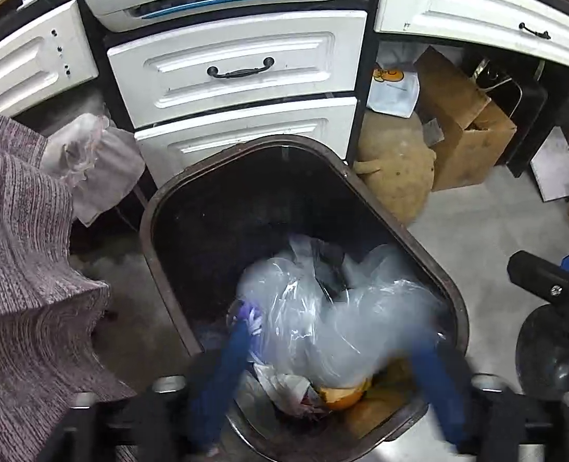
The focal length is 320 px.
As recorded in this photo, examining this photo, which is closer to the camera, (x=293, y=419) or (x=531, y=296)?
(x=293, y=419)

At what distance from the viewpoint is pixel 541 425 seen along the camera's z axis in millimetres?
50

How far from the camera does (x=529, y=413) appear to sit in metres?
0.056

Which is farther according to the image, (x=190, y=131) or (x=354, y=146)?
(x=354, y=146)

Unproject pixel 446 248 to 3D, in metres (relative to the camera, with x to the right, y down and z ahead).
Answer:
(0.478, 0.051, 0.863)

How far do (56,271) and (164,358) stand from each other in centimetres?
63.9

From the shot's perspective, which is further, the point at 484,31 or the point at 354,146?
the point at 354,146

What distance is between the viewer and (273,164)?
35.5 cm

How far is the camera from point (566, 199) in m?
0.972

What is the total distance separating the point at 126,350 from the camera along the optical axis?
2.454 feet

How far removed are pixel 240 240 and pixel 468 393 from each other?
14.89 inches

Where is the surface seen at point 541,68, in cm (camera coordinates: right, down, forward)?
(83.3, -56.7, 71.0)

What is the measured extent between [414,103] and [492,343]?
703mm

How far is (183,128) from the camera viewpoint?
1.809 feet

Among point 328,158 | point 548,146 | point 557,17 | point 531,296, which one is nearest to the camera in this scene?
point 328,158

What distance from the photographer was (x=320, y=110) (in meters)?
0.581

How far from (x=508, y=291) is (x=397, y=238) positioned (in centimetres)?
77.9

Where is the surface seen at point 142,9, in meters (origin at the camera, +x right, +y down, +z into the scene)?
(-0.220, -0.318, 0.350)

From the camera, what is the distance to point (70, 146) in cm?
48.0

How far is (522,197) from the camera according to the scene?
968 mm

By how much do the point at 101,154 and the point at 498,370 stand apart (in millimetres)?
1060

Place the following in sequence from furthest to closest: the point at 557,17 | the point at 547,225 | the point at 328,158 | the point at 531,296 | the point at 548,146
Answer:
the point at 548,146 → the point at 547,225 → the point at 531,296 → the point at 557,17 → the point at 328,158

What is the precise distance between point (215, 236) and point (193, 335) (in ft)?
0.586
